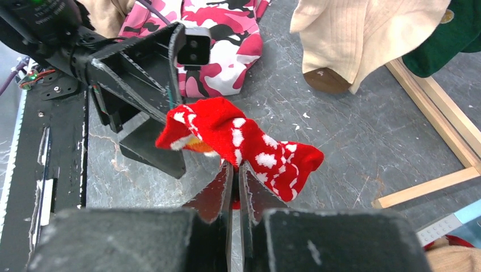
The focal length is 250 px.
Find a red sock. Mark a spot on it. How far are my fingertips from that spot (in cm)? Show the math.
Where the fingertips would meet: at (236, 164), depth ≈ 15.0 cm
Red sock: at (209, 128), depth ≈ 13.3 cm
Ahead = object depth − fingertip depth = 13.3 − 15.0 = -1.7 cm
Right of the fingertips ≈ -1.4 cm
Down from the fingertips ≈ -2.1 cm
Straight-line distance = √(ahead² + right² + down²) = √((-1.7)² + (-1.4)² + (-2.1)²) = 3.0 cm
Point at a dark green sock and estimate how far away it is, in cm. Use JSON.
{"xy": [453, 39], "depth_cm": 26.5}
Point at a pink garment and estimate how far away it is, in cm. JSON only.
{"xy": [229, 17], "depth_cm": 43.7}
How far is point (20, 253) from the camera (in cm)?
33.2
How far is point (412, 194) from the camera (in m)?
0.288
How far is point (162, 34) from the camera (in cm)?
22.7
